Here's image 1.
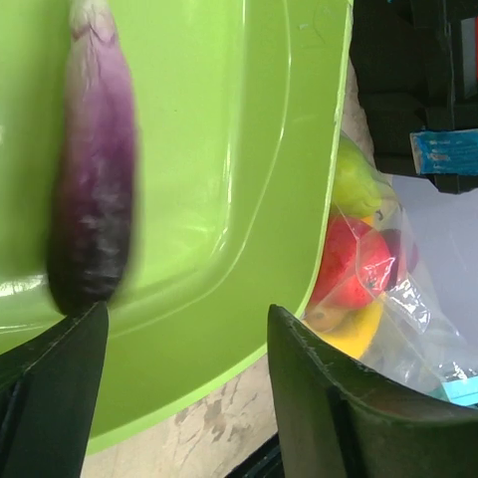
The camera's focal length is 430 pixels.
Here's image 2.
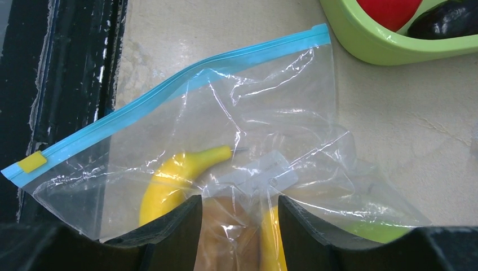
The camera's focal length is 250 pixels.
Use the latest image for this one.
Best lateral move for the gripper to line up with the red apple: right.
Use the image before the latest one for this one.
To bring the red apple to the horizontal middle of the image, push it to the left.
